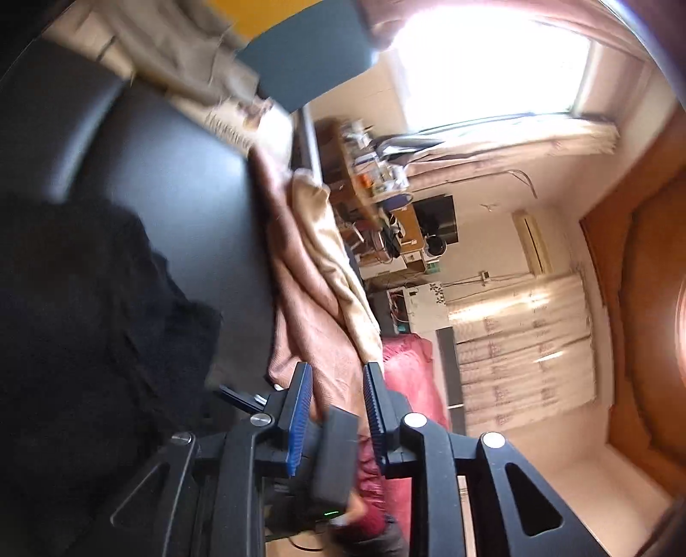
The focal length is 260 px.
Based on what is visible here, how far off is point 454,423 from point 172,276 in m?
3.367

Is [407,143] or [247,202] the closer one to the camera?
[247,202]

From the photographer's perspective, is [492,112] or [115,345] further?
[492,112]

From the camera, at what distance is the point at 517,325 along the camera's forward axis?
8.724 ft

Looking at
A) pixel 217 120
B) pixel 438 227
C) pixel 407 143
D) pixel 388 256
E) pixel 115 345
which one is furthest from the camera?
pixel 438 227

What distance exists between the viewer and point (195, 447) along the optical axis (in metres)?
0.064

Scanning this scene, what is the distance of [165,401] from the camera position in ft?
0.618

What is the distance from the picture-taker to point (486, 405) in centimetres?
267.7

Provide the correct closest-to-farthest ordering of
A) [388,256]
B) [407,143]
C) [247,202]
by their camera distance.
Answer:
[247,202] → [407,143] → [388,256]

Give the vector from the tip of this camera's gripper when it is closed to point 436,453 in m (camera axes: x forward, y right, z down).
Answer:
(-0.069, 0.028, 0.010)

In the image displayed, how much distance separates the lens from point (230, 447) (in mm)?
64

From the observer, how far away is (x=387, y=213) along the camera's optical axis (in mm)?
1986

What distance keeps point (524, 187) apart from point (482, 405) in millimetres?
2575

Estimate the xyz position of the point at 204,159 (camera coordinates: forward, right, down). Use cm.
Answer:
(31.2, -19.9, -20.4)

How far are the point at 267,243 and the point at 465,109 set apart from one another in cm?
164.9

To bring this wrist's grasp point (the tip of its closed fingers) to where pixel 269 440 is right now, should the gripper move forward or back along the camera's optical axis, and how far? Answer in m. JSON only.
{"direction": "back", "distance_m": 0.057}

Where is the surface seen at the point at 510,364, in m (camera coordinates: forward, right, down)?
(2.626, 2.092, 0.823)

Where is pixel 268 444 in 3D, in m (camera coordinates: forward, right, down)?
(0.072, -0.022, 0.047)

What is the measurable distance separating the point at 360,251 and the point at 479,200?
1.545 meters

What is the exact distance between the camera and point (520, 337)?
2.621m

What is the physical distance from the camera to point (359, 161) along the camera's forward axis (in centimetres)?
128.0

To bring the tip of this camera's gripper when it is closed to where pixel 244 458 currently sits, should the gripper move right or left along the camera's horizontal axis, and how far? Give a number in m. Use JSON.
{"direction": "left", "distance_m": 0.027}

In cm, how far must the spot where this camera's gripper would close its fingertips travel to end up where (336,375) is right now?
32.2

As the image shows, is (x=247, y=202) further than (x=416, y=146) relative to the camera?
No

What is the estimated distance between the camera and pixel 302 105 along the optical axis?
0.820 meters

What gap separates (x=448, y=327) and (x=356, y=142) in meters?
2.458

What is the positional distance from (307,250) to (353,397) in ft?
0.934
